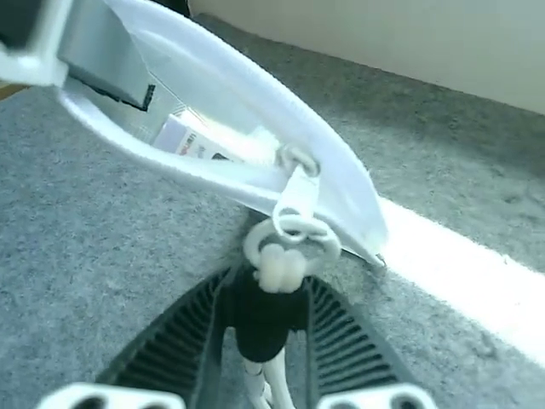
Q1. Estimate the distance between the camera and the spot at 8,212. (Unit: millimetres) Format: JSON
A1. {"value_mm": 351}

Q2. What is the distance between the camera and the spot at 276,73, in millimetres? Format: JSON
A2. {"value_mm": 498}

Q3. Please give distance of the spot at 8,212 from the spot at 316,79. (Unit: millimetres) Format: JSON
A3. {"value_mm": 357}

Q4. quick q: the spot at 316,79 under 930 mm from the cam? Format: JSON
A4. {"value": true}

